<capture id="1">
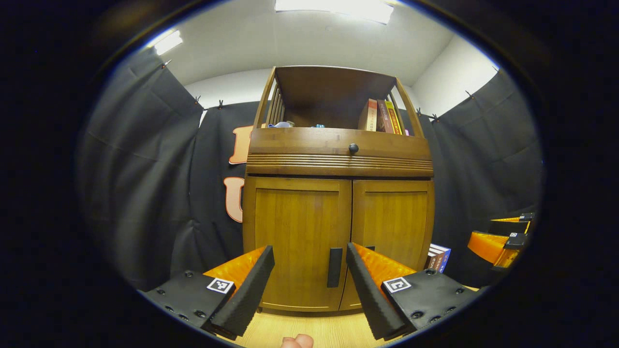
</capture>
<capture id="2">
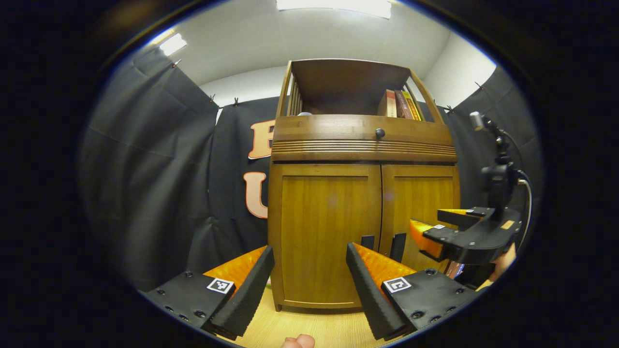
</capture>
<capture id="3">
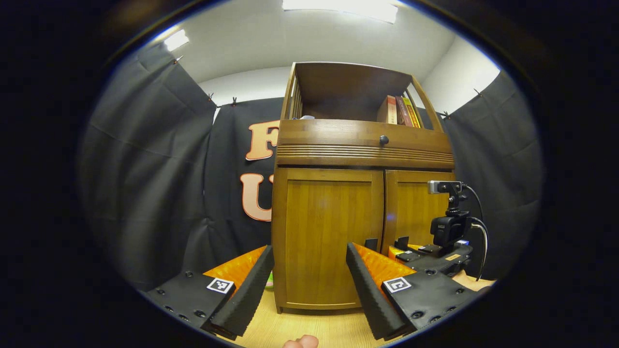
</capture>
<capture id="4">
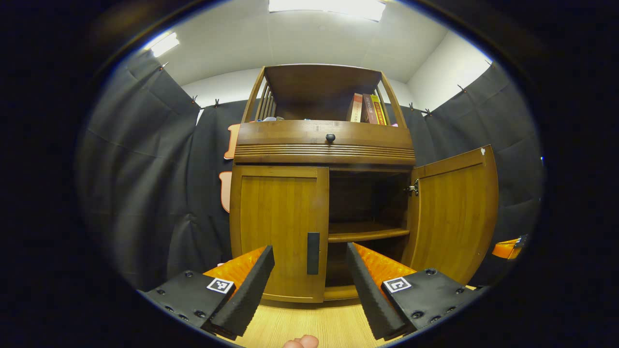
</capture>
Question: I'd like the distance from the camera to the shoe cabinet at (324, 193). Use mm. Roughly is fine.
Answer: 409mm.

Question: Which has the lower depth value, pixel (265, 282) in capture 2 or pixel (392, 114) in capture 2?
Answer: Pixel (265, 282) in capture 2.

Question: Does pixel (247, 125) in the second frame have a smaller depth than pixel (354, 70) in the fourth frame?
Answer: No.

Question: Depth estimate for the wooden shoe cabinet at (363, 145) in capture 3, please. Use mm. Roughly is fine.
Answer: 388mm.

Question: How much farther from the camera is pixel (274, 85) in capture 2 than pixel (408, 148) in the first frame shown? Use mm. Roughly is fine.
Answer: 1245mm.

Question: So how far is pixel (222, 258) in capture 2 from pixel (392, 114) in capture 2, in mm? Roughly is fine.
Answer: 1352mm.

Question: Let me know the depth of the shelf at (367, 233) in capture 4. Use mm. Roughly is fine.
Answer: 432mm.

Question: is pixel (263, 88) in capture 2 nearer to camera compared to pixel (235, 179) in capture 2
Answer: No.

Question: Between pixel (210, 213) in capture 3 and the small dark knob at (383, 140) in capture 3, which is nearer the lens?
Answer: The small dark knob at (383, 140) in capture 3.

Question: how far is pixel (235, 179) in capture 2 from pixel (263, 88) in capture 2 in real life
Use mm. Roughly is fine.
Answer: 1516mm.

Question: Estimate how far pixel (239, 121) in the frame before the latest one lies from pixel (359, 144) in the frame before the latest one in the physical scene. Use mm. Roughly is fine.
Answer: 975mm.

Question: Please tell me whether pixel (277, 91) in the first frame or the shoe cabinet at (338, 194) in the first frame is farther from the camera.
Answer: Pixel (277, 91) in the first frame.

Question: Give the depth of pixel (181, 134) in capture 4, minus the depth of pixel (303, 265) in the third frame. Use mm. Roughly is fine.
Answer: 459mm.

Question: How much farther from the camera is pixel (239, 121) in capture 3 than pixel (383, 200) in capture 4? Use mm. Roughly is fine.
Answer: 384mm.

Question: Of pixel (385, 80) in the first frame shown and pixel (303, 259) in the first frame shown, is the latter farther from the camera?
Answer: No.

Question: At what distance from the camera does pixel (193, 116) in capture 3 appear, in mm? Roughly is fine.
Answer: 758mm.

